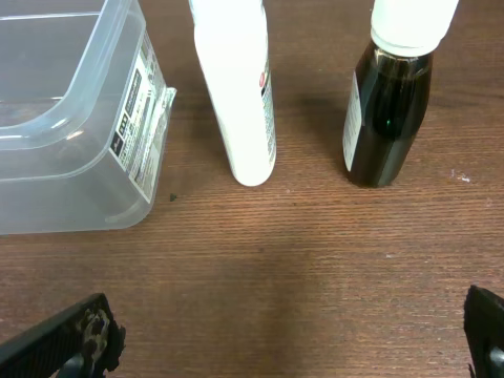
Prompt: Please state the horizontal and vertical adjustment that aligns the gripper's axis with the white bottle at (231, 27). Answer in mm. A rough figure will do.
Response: Left 16 mm, up 73 mm.

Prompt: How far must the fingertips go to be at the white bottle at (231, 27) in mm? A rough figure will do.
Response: Approximately 102 mm.

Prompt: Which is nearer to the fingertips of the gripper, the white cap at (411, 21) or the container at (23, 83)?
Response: The white cap.

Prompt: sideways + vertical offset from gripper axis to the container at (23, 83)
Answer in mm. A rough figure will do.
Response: Left 190 mm, up 37 mm.

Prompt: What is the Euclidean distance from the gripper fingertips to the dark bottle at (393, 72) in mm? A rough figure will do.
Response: Approximately 110 mm.

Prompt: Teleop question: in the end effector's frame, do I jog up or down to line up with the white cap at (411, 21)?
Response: Up.

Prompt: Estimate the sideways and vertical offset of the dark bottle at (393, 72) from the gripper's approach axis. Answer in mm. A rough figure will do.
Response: Right 50 mm, up 56 mm.

